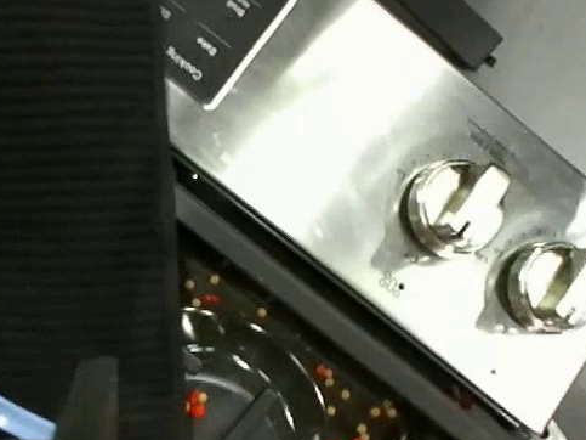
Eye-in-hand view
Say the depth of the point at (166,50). Approx. 46.7 cm.
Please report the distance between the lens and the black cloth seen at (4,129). Approx. 41.8 cm.
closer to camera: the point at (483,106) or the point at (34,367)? The point at (34,367).
